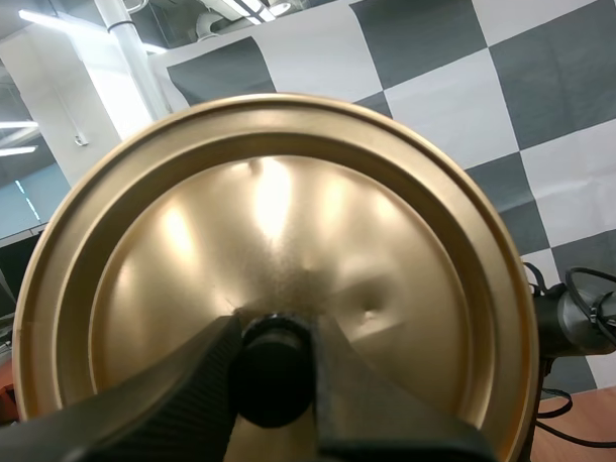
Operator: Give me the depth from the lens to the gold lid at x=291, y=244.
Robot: 14.7 centimeters
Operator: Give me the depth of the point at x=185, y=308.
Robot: 14.6 centimeters
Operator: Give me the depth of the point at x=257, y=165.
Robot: 15.3 centimeters
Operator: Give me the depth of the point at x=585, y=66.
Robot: 52.3 centimeters
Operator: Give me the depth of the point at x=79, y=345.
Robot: 14.8 centimeters
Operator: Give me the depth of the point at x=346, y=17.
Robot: 57.9 centimeters
